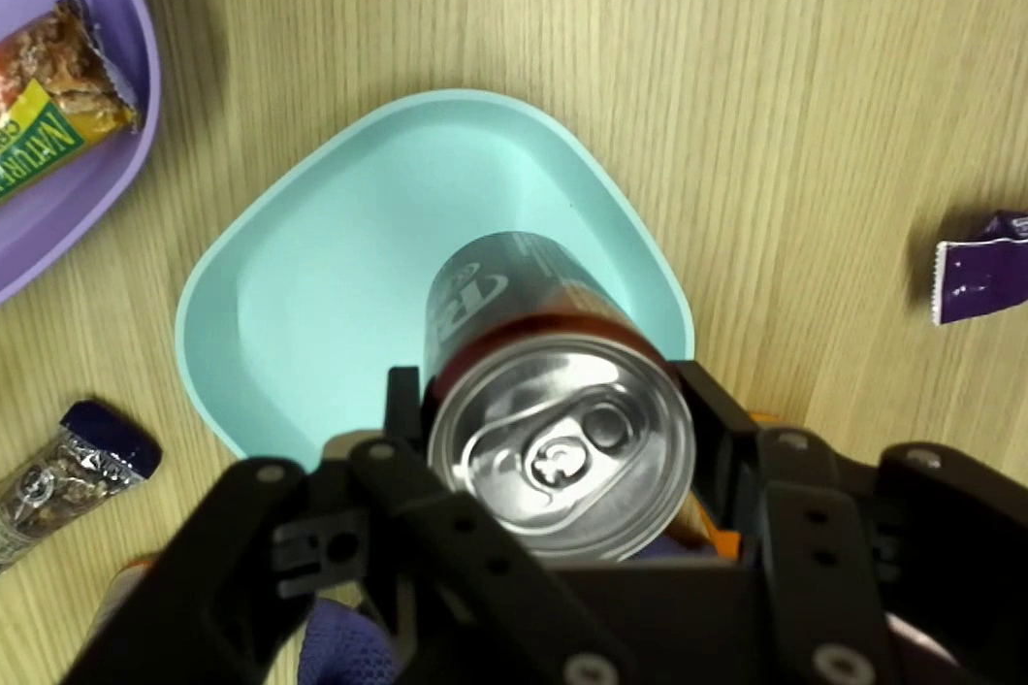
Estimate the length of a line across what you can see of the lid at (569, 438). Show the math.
Physical size ≈ 5.2 cm
Edge pixels: (475, 365), (672, 518)
Size in the image = sqrt((672 - 475)^2 + (518 - 365)^2) = 249 px
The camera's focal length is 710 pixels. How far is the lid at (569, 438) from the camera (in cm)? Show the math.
Depth = focal length * physical size / size in the image = 710 * 5.2 / 249 = 14.8 cm
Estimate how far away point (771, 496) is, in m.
0.097
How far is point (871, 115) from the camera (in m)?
0.283
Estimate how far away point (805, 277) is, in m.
0.310
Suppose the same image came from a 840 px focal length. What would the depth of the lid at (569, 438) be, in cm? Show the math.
Depth = focal length * physical size / size in the image = 840 * 5.2 / 249 = 17.5 cm
